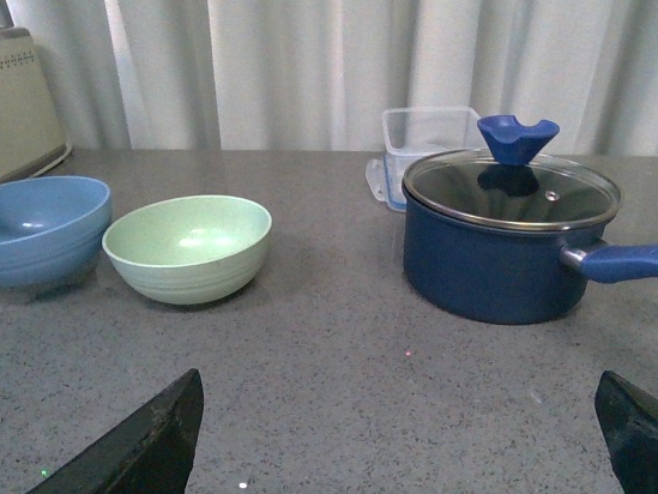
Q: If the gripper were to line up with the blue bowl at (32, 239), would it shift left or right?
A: left
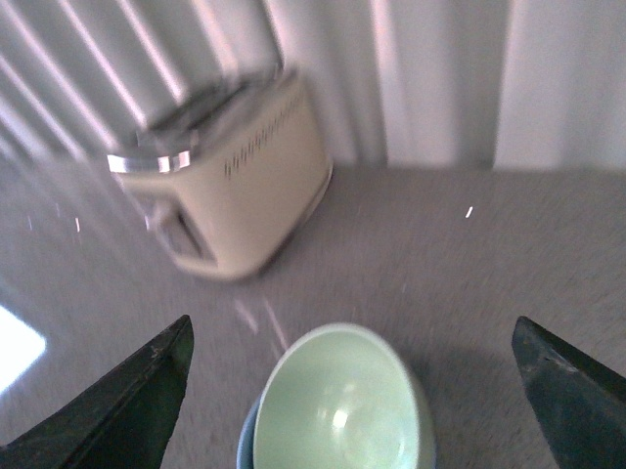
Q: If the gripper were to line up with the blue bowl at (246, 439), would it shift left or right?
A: left
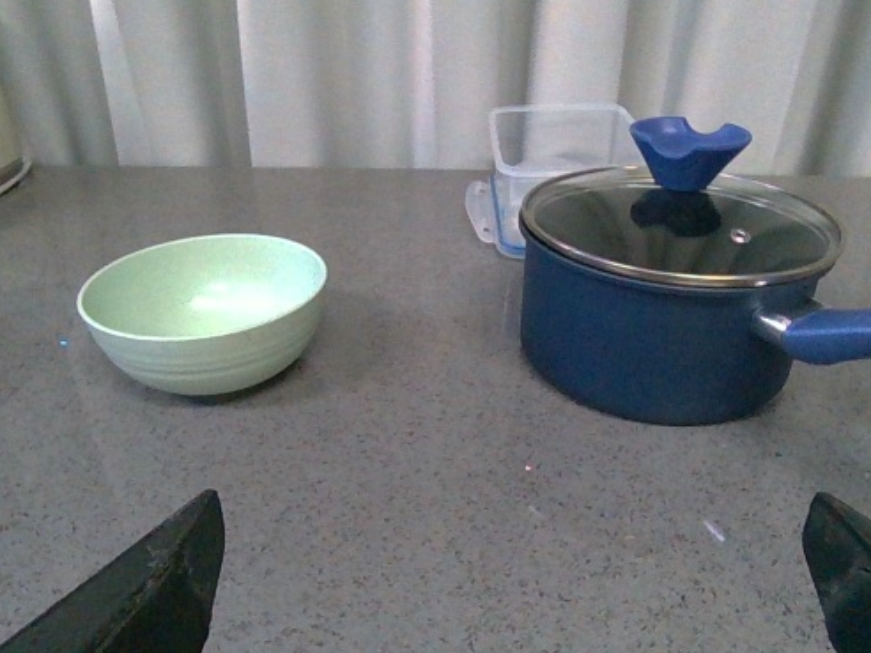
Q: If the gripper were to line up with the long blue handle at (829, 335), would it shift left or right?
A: right
